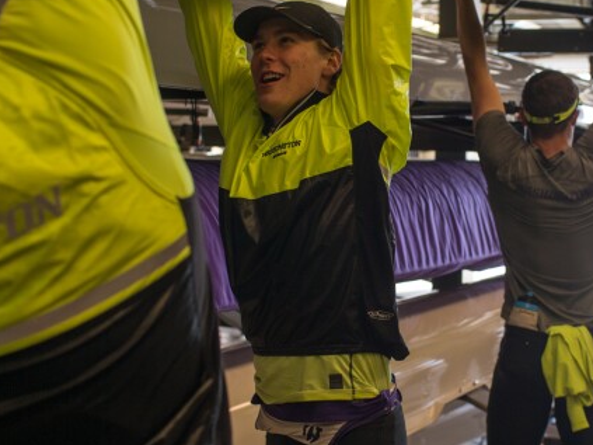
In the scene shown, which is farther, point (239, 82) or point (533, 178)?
point (533, 178)

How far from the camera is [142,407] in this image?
1.01 m

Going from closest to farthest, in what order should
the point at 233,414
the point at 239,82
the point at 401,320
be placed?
the point at 239,82, the point at 233,414, the point at 401,320

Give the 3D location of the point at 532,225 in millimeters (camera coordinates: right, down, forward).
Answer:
(640, 8, 2845)

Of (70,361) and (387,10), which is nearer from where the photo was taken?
(70,361)

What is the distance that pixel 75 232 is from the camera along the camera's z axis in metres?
0.95

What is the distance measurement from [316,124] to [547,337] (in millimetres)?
1312

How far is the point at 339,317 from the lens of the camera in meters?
1.80

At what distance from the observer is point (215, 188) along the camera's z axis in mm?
2483

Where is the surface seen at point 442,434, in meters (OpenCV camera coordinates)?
(0.68, 0.99, 4.91)

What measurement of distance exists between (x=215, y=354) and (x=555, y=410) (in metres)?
1.98

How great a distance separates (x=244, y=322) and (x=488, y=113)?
1.23m

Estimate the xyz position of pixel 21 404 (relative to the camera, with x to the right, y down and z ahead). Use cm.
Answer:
(-24, 16, 97)

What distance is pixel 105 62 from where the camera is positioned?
0.96 metres

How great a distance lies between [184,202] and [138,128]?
0.29ft

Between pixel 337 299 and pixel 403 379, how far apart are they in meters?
1.58

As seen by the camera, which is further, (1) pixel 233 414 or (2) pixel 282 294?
(1) pixel 233 414

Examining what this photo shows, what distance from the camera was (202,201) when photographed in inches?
94.0

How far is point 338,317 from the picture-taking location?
1803mm

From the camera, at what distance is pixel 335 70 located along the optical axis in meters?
1.96

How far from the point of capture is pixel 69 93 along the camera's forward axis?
3.09 feet

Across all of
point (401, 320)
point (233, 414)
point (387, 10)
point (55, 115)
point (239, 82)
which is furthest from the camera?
point (401, 320)

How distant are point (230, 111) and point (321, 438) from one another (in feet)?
2.05
